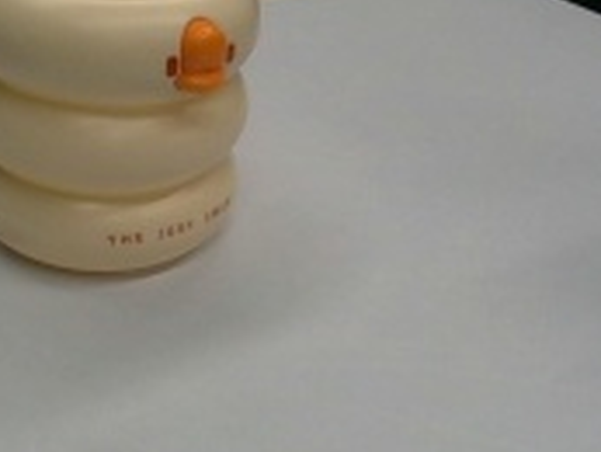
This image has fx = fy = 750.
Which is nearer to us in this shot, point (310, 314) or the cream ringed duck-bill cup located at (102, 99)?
the cream ringed duck-bill cup located at (102, 99)

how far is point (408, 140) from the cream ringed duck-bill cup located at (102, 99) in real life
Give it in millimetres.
approximately 206mm

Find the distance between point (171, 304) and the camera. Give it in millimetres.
approximately 253mm

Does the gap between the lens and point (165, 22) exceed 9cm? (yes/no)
yes

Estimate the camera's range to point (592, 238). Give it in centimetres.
approximately 34.0cm

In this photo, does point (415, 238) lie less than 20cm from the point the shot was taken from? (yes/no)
no

